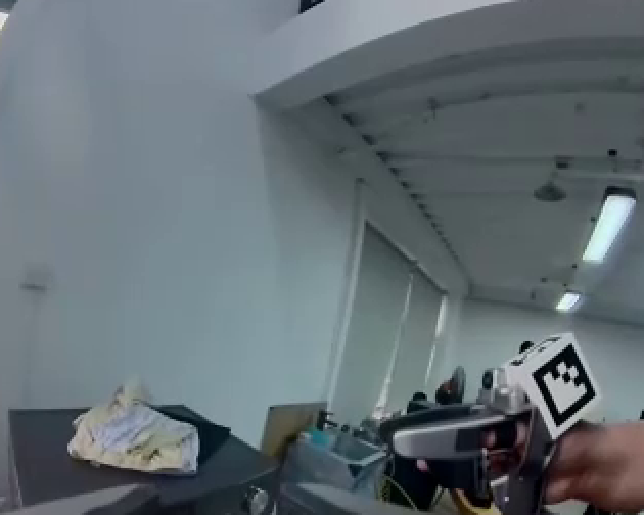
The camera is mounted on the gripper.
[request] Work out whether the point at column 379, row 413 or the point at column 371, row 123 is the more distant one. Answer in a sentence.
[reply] Of the point at column 379, row 413 and the point at column 371, row 123, the more remote from the camera is the point at column 379, row 413.
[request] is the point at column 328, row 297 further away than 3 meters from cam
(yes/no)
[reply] No.
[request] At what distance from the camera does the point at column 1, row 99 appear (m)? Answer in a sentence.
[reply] From where the picture was taken, the point at column 1, row 99 is about 0.65 meters away.
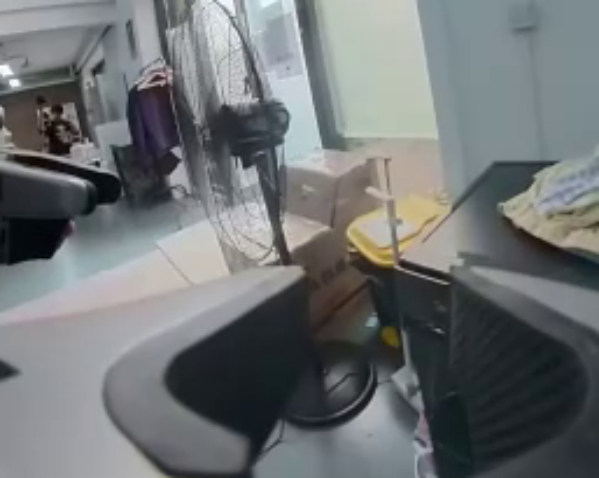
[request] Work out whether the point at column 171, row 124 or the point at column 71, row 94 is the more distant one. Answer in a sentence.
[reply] Of the point at column 171, row 124 and the point at column 71, row 94, the more remote from the camera is the point at column 71, row 94.
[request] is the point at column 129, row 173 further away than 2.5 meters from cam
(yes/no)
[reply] Yes.
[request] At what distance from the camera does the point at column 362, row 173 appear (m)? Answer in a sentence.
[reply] From where the picture was taken, the point at column 362, row 173 is about 1.64 meters away.
